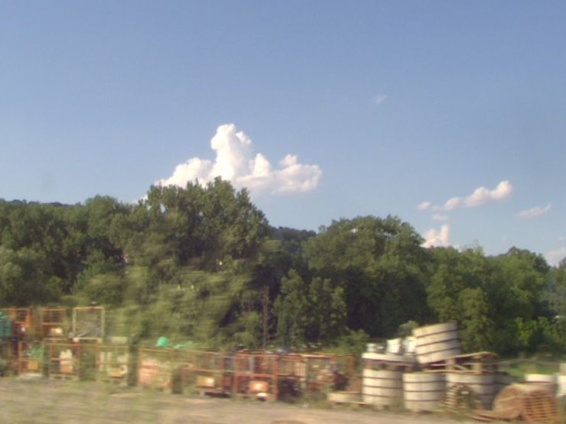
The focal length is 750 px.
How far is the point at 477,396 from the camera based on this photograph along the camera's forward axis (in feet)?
43.0

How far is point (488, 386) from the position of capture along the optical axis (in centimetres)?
1341

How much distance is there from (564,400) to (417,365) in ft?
9.28

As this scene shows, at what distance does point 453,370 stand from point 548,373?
3.56 meters

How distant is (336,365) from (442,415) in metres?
4.19

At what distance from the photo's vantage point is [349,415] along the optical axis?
1274cm

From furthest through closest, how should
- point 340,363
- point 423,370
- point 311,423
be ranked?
point 340,363, point 423,370, point 311,423

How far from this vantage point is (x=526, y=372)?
16431 mm

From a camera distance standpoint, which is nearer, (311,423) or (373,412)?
(311,423)

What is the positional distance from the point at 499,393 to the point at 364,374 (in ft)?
9.47

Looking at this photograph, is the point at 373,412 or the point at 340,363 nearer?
the point at 373,412

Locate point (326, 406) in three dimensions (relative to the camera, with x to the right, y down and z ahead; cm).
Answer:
(82, 355, 1406)

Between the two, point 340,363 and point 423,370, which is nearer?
point 423,370

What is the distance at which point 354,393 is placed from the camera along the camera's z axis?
15.0m

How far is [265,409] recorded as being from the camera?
43.6ft

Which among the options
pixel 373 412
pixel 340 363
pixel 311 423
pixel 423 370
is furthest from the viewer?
pixel 340 363

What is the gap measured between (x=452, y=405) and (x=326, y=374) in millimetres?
3987

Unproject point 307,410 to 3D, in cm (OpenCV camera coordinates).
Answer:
(45, 350, 1355)

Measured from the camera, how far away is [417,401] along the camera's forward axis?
13.7 metres

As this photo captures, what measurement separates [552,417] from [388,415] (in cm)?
267

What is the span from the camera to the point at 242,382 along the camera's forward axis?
15.8 m

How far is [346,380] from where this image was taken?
55.7 feet

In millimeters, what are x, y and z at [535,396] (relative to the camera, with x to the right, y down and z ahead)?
(4209, 2970, 12732)
